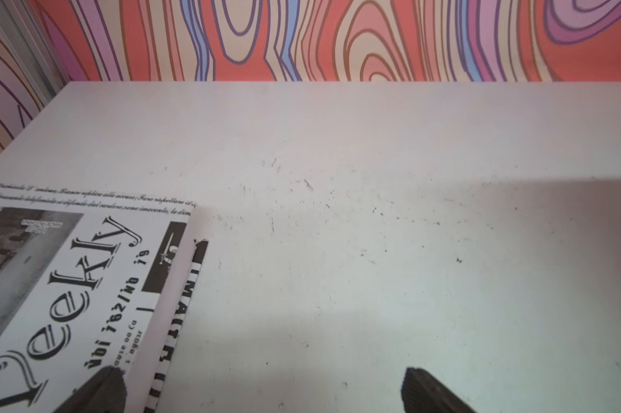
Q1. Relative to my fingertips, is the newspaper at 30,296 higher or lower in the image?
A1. higher

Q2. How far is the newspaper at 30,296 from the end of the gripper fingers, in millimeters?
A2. 128mm

